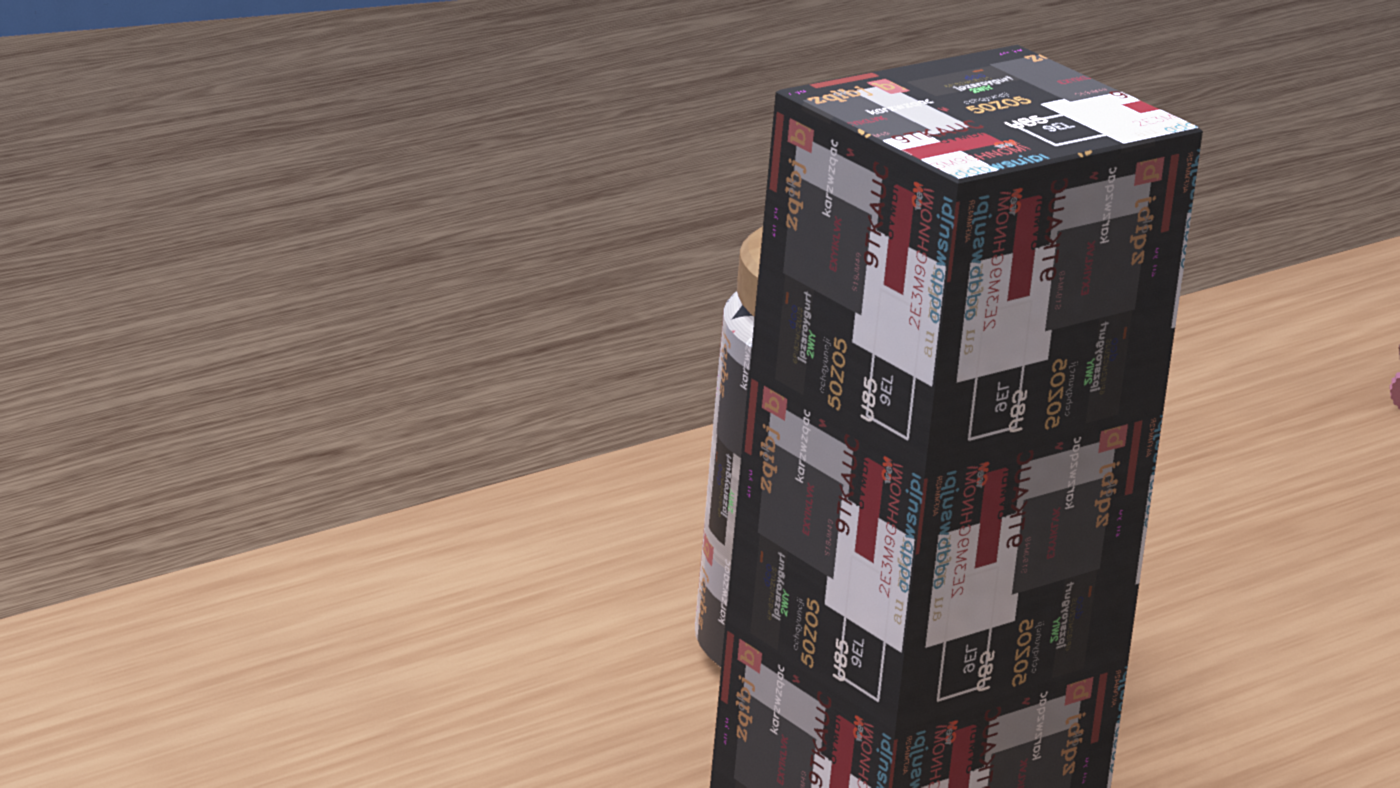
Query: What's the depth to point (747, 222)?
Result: ~3.24 m
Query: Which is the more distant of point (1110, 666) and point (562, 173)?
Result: point (562, 173)
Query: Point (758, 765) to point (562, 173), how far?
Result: ~2.29 m
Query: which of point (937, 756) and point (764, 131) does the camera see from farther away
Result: point (764, 131)
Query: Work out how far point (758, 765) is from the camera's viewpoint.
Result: ~1.03 m
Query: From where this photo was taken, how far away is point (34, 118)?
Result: ~3.32 m
